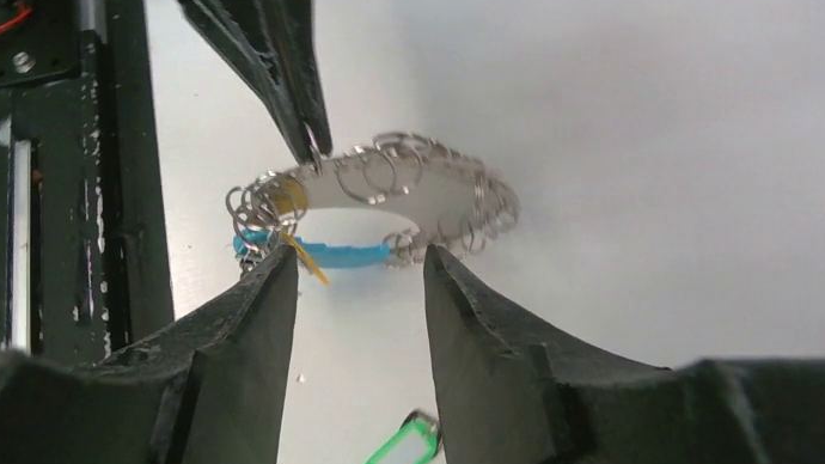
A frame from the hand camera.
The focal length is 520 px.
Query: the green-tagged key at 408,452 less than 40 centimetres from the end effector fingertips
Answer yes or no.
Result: Yes
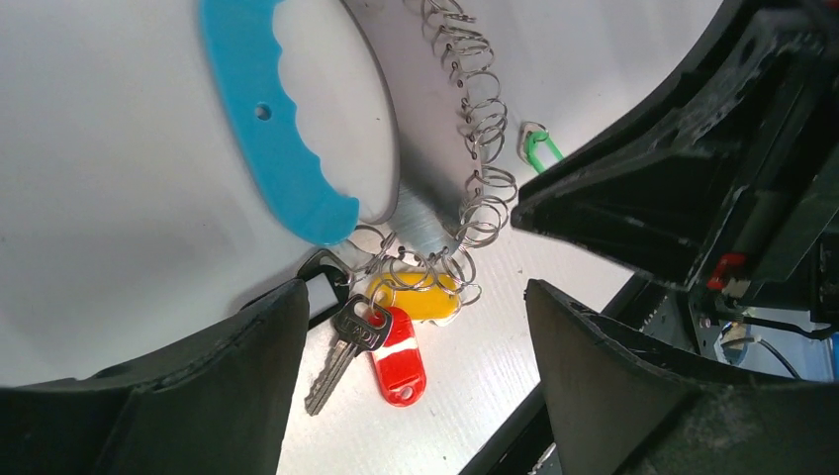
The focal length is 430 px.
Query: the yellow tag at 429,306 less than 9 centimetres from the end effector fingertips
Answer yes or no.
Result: Yes
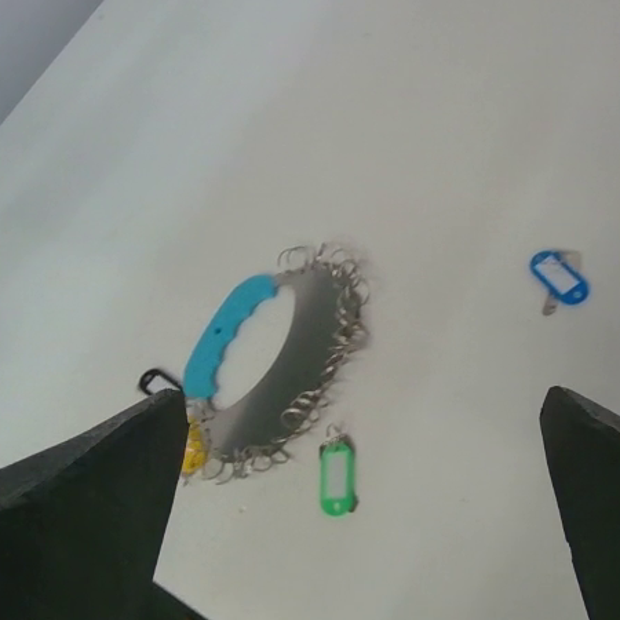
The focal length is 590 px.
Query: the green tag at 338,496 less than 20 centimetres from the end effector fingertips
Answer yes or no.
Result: No
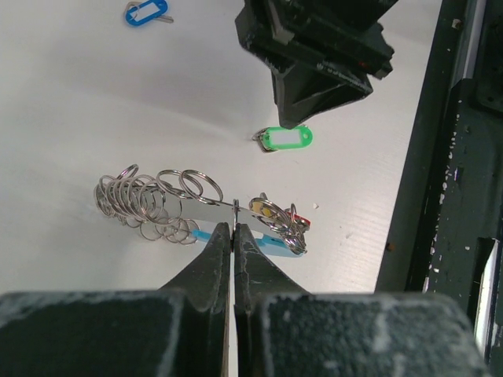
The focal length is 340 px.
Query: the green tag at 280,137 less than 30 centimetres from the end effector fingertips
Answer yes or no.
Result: Yes
